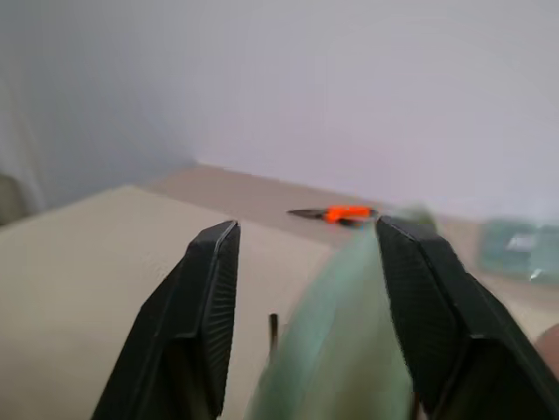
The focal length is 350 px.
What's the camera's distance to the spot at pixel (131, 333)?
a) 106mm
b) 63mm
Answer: b) 63mm
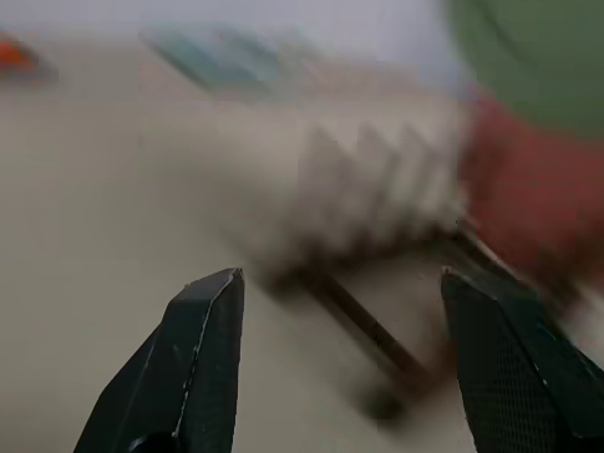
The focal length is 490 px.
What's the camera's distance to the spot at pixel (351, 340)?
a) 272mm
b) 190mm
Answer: a) 272mm
